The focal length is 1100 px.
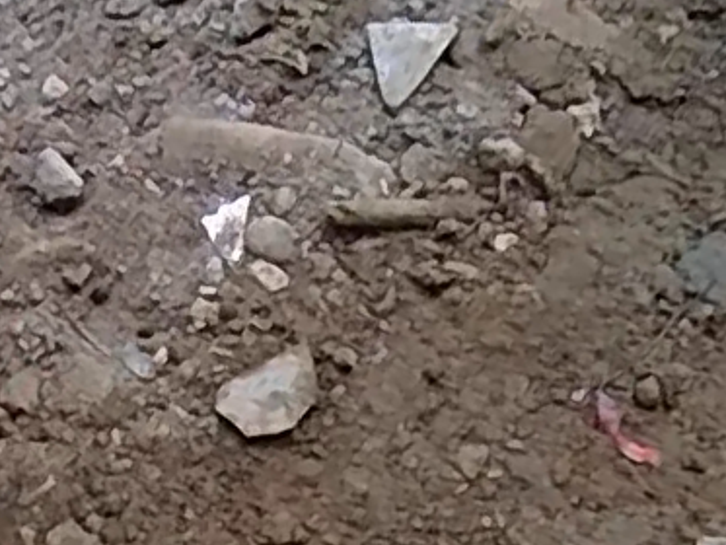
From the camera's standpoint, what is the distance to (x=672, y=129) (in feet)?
2.167

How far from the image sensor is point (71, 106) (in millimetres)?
646

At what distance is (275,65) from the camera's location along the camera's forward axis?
25.73 inches

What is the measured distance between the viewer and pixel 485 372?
58.4 centimetres

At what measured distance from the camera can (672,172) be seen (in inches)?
25.76

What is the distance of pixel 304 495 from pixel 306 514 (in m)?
0.010

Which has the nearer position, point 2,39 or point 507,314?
point 507,314

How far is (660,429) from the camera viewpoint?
595 mm

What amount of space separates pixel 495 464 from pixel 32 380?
0.813ft

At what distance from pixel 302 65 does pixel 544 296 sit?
0.196m

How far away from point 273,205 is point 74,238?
0.369 ft

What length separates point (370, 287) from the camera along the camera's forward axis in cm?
59.7

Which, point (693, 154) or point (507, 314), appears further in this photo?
point (693, 154)

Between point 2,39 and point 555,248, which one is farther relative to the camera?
point 2,39

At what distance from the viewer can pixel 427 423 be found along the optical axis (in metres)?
0.569

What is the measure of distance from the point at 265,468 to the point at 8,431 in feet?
0.455

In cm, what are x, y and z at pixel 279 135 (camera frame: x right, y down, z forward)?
(-4.8, -7.7, 62.7)

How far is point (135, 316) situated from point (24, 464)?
3.88 inches

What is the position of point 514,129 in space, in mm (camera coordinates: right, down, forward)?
(83, -79, 625)

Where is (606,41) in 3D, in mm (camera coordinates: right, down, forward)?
(143, -136, 675)

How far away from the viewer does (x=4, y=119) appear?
2.090 feet
